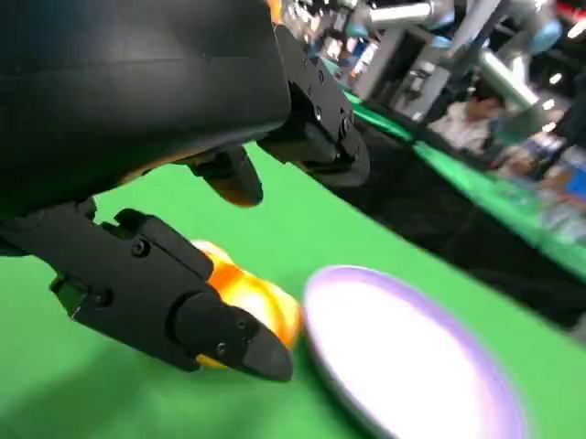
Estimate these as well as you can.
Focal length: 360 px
1. I'd like the distance from the camera to the pale lilac plate at x=412, y=360. Report lengths in centimeters. Tell me briefly.
The depth is 30.8 cm.
2. What is the true 3D distance from the point at x=428, y=410 to the pale lilac plate at x=412, y=360, in centimeters? Tell me briefly.
It's about 4.8 cm.
3. Checking: how far is the point at x=511, y=201 from my camera right now, in centimeters? Tell me briefly.
Approximately 101.2 cm.
4. Work out how far the point at x=42, y=332 is from the camera's viewpoint. Report lengths in centimeters. Tell me briefly.
I'd say 18.4 cm.
